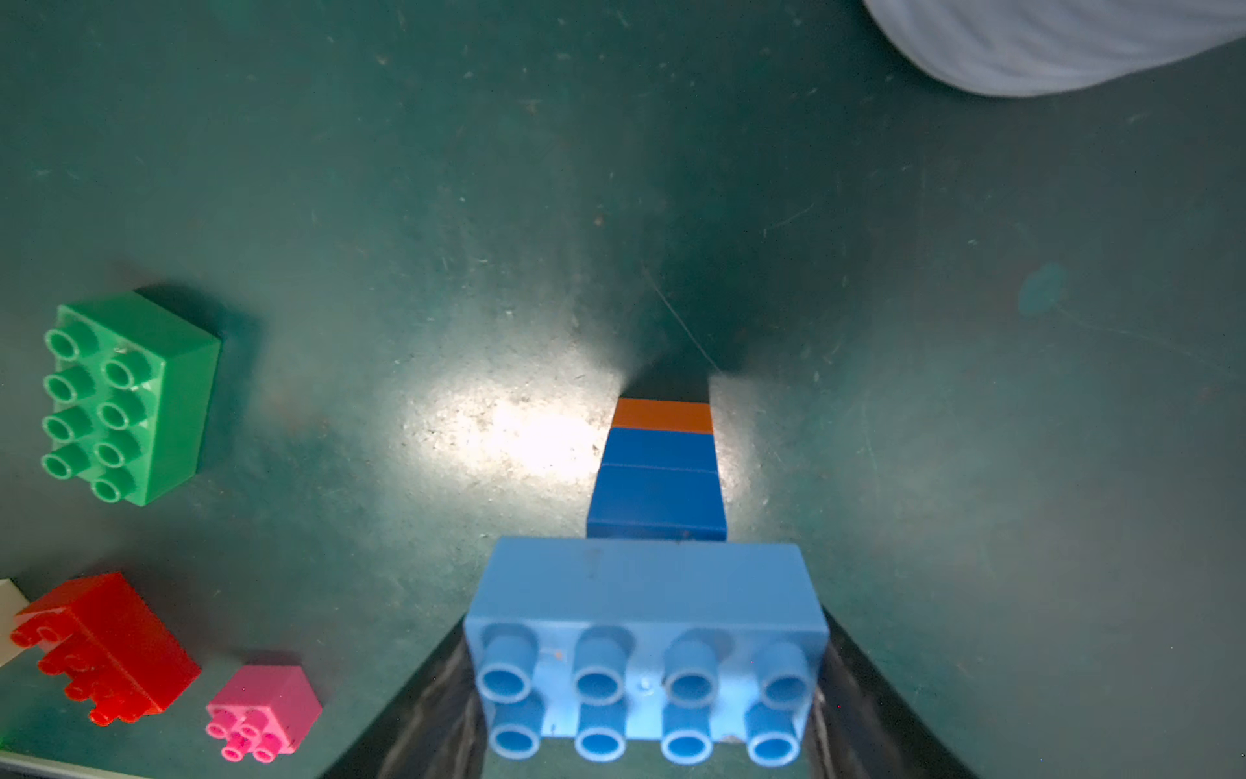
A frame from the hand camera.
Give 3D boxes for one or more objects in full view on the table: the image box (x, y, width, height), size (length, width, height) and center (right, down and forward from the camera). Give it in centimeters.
1. orange toy brick: [611, 398, 102, 37], [3.1, 0.4, 1.7], [1.3, 0.7, 14.4] cm

